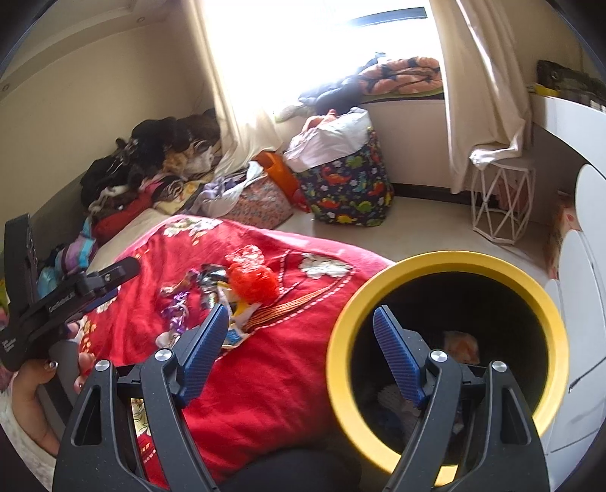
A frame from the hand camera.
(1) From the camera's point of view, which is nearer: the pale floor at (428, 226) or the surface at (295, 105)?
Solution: pale floor at (428, 226)
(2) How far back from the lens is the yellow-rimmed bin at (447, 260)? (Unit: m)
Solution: 0.258
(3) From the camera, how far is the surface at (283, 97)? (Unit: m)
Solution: 1.694
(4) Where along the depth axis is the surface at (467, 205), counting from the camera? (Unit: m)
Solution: 1.138
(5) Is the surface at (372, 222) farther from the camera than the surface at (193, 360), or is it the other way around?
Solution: surface at (372, 222)
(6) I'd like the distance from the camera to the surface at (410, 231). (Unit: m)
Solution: 1.150
